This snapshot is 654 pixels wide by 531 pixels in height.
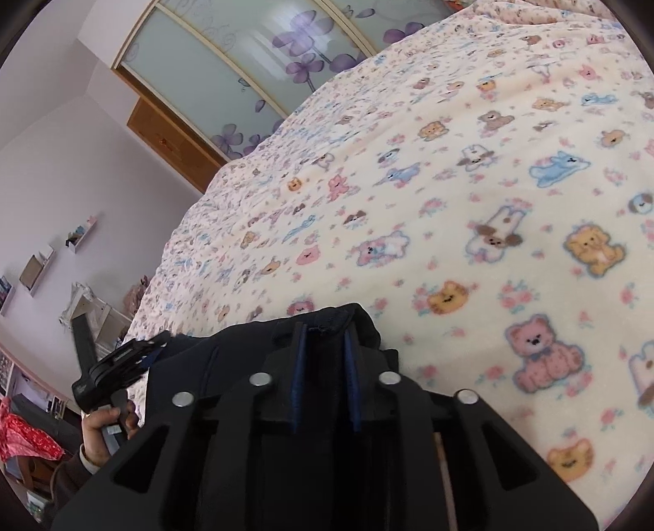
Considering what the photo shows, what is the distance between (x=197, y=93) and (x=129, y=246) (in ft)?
5.500

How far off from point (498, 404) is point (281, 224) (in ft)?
1.030

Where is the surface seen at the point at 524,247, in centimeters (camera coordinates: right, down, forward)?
(10.8, -1.0, 10.9)

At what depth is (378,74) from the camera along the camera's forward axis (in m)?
0.598

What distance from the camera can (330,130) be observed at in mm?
484

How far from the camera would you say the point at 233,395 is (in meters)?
0.068

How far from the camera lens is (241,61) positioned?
1.447 meters

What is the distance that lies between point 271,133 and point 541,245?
2.252 meters

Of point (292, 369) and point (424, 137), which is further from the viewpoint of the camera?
point (424, 137)

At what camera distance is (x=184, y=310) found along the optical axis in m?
0.432

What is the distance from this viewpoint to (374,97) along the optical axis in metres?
0.452

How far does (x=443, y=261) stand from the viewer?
0.142m

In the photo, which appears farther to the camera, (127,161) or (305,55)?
(127,161)

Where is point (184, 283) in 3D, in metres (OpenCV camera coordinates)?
(-0.348, 0.043, 0.555)

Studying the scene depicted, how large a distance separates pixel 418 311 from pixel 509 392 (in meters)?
0.069

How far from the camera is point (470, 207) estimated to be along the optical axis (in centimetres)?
14.9

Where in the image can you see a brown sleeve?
(73, 472)

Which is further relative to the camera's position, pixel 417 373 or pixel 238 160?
pixel 238 160
